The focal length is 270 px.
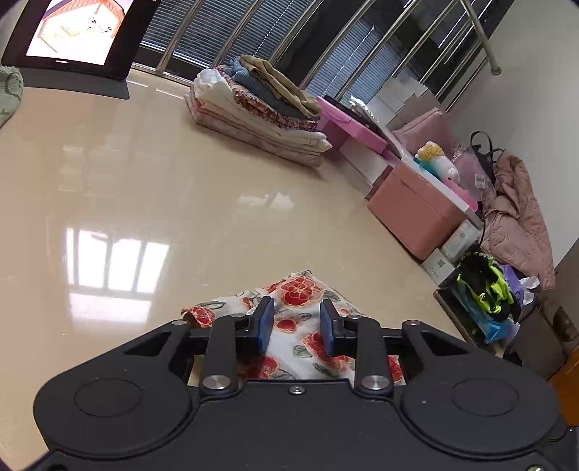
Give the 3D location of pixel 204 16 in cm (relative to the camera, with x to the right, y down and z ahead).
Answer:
(-22.9, -55.0, 47.1)

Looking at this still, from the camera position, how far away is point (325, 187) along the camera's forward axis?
509mm

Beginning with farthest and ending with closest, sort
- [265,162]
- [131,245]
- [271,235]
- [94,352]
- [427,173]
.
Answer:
[427,173]
[265,162]
[271,235]
[131,245]
[94,352]

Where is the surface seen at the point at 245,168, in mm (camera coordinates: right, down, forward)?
(-71, -96, 359)

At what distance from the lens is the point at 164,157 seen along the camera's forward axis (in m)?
0.262

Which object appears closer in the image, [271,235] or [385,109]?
[271,235]

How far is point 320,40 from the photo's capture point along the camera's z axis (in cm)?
65.7

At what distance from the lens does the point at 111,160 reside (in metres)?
0.202

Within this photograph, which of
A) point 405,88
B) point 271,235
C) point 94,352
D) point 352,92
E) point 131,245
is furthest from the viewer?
point 352,92

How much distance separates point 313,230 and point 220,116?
244 mm

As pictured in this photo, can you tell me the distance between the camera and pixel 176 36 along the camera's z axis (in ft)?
1.540

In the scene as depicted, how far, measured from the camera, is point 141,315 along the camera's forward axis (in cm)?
12.7

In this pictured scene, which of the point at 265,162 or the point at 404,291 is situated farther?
the point at 265,162

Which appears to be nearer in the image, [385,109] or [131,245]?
[131,245]

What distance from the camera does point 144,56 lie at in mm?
492

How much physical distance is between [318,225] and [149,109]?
12.41 inches

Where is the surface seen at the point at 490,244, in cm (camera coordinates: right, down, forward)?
(58.3, 1.7, 66.6)

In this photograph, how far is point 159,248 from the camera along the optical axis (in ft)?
0.560

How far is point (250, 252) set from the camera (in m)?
0.228

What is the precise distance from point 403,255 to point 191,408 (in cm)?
47.8

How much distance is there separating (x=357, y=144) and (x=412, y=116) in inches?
8.07

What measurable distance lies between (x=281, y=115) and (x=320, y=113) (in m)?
0.106

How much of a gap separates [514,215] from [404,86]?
1.899 ft
